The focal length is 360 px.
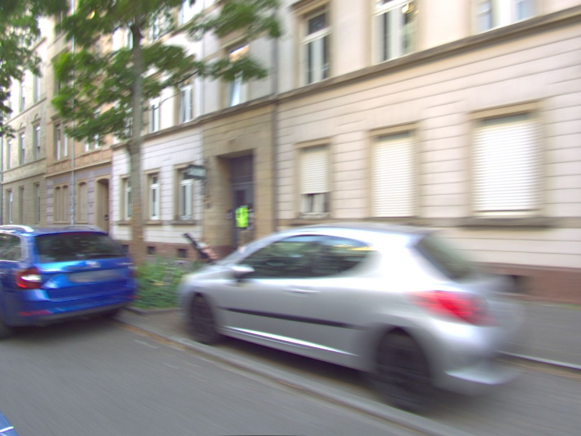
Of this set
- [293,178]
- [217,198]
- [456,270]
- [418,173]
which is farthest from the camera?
[217,198]

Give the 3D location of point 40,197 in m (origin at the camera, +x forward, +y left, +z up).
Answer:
(21.27, 15.43, 1.21)

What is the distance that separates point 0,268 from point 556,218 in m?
8.39

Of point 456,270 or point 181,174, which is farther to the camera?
point 181,174

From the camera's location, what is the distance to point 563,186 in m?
6.34

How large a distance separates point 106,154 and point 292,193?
36.0 ft

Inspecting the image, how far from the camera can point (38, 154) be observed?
22.5 meters

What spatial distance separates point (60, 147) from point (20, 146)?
7.66 m

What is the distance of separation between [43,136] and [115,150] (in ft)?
31.3

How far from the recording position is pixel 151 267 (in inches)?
275

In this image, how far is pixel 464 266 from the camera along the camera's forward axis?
3.17 meters

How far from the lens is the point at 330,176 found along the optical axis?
8944 millimetres

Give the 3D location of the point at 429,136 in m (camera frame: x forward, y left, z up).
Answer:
(7.56, -2.79, 1.61)

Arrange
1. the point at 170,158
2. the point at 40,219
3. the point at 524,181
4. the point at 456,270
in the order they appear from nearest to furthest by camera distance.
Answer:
the point at 456,270 → the point at 524,181 → the point at 170,158 → the point at 40,219

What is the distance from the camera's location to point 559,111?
6.37 meters

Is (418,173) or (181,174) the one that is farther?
(181,174)

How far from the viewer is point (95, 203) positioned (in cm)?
1682

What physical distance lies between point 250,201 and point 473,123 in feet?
21.2

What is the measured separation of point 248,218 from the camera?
412 inches

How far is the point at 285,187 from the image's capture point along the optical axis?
9806 mm

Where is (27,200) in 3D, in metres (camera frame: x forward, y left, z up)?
(22.67, 17.31, 1.10)

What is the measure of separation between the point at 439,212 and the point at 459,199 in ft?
1.41

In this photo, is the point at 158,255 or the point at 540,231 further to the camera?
the point at 158,255
